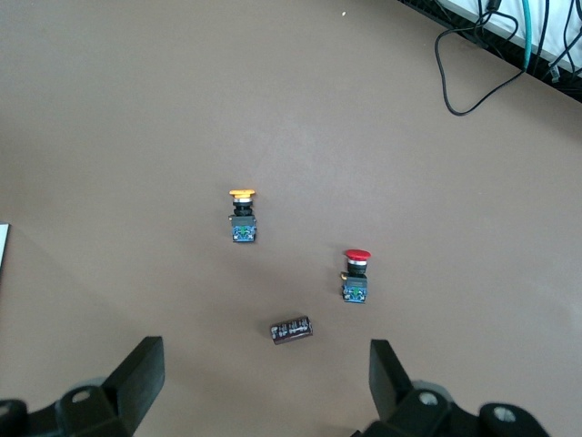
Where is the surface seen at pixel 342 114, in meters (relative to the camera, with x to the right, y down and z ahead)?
(0.077, -0.165, 0.551)

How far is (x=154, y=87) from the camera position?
0.55 metres

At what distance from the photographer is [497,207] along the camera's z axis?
21.80 inches

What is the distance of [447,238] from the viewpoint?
0.56 metres

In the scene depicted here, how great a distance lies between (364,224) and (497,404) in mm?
463

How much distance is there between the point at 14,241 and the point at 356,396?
0.61 m

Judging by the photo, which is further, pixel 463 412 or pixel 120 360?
pixel 120 360

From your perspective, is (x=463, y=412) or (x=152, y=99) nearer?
(x=463, y=412)

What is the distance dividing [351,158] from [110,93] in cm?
39.6

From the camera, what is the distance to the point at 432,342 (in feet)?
1.85

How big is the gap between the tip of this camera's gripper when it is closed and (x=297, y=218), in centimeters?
40.1

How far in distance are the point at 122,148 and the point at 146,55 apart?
151mm

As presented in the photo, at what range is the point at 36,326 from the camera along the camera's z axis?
0.57 m

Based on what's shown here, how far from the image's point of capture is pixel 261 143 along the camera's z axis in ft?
1.82

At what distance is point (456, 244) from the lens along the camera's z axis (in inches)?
21.95

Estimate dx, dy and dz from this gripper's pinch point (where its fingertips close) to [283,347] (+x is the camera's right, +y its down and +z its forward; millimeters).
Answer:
(-5, 147, 406)

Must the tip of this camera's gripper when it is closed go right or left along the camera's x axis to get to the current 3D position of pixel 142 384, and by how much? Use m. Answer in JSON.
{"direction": "left", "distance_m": 0.044}

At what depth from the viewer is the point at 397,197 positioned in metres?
0.56

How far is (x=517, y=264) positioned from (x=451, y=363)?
0.629 feet

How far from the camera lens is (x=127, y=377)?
117 millimetres

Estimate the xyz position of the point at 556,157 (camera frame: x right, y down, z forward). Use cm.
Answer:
(41.5, -9.8, 54.9)

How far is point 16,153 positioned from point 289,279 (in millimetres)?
485

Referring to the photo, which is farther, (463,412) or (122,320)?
(122,320)

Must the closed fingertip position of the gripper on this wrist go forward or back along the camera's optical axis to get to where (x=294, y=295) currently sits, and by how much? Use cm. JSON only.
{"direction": "forward", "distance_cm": 40.1}

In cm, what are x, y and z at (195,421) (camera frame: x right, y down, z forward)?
(-16.2, 33.2, 57.7)
